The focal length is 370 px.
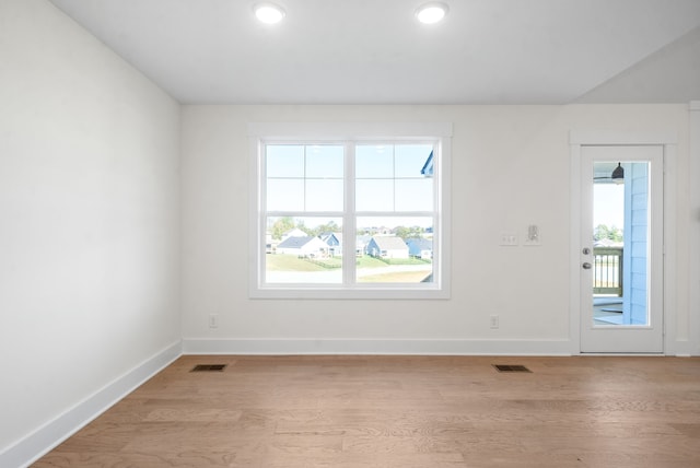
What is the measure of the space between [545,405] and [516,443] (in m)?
0.64

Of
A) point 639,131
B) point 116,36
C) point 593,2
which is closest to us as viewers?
point 593,2

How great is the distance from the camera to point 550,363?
347 cm

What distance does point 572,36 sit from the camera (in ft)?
7.95

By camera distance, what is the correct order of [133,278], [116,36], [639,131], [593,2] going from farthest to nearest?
1. [639,131]
2. [133,278]
3. [116,36]
4. [593,2]

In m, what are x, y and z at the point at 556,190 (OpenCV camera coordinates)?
(2.08, -0.44, 3.70)

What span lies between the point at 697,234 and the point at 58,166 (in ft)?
17.8

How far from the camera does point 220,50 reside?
263cm

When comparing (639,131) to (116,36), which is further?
(639,131)

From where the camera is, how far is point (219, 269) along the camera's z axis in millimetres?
3727

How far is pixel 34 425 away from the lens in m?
1.99

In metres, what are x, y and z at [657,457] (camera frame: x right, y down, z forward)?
(1.69, 1.23, 2.02)

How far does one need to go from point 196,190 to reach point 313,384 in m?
2.21

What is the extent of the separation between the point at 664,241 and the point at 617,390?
179cm

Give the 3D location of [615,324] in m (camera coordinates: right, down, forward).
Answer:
(2.70, 0.92, 3.74)

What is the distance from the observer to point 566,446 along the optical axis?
2115mm

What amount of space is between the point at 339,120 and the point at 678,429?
3505mm

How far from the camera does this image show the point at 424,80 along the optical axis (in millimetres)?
3115

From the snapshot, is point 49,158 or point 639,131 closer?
point 49,158

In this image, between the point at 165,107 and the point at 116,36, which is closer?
the point at 116,36

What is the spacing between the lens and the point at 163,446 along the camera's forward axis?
2.10 m

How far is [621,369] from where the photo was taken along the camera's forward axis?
3.33m

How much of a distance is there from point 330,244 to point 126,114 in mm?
2127
